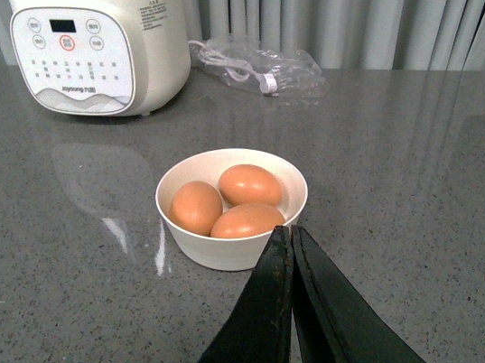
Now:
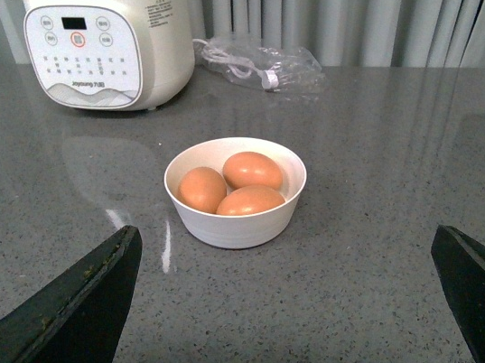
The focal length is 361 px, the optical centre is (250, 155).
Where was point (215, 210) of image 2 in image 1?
[210, 231]
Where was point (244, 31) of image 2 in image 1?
[242, 32]
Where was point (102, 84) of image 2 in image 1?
[93, 89]
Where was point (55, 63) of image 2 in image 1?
[43, 67]
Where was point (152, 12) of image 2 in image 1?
[145, 14]
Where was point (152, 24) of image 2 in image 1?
[145, 27]
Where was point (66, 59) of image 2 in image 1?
[55, 63]
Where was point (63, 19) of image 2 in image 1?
[51, 21]
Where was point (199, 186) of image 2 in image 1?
[192, 204]
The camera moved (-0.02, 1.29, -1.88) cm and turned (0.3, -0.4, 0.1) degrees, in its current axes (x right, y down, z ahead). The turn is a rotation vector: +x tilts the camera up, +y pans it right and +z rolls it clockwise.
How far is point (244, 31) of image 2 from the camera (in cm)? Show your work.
In image 1: (242, 32)
Lens distortion: small
With the camera's turn undone = (242, 32) rotated by (-0.3, 0.4, -0.1) degrees = (244, 34)
Parallax in y = 34 − 31 = 3 px, too small to triangulate
Depth by eye ≈ 68.3 cm
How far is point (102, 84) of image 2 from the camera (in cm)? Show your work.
In image 1: (93, 89)
Lens distortion: small
With the camera's turn undone = (93, 89) rotated by (-0.3, 0.4, -0.1) degrees = (96, 91)
Parallax in y = 91 − 84 = 7 px, too small to triangulate
Depth by eye ≈ 46.3 cm
